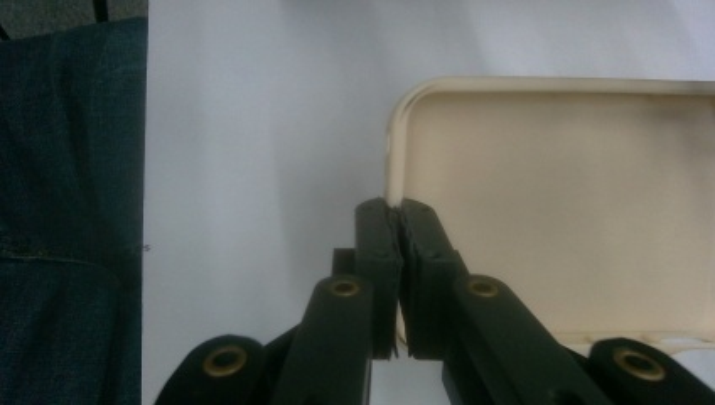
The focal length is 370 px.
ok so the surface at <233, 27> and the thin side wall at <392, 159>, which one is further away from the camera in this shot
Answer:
My answer is the surface at <233, 27>.
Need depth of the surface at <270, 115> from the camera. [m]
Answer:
0.199 meters from the camera.
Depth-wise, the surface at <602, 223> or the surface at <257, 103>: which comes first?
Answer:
The surface at <602, 223>, by the look of it.
